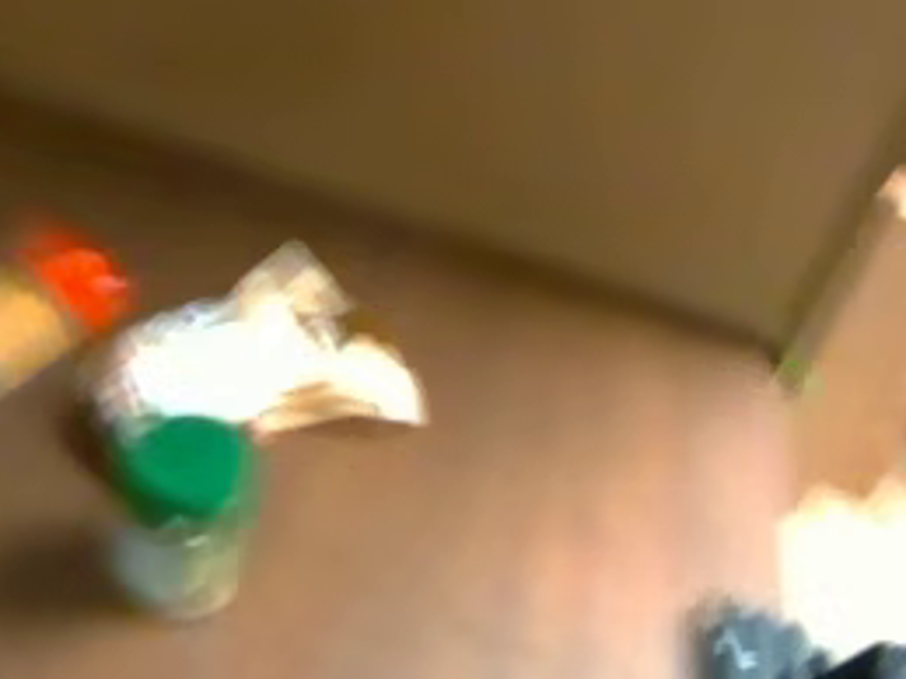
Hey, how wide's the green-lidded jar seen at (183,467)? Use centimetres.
Looks like 5.7 centimetres.
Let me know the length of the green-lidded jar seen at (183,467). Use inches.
Best guess, 4.0 inches.
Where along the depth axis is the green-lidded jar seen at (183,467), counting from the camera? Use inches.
Its depth is about 21.7 inches.
